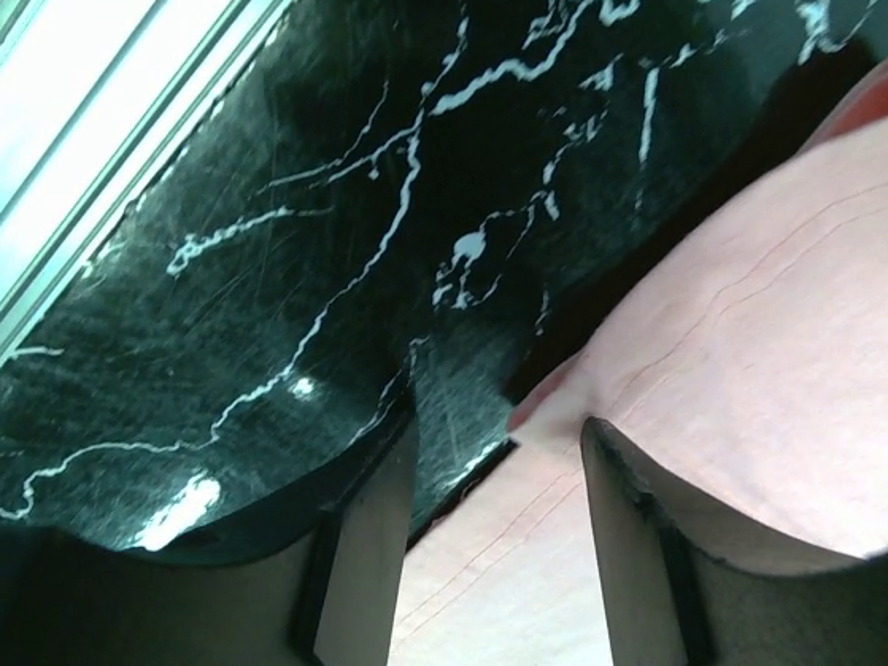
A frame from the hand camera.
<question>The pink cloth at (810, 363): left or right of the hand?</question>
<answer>Right</answer>
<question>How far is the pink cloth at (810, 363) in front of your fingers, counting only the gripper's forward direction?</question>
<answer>2.1 cm</answer>
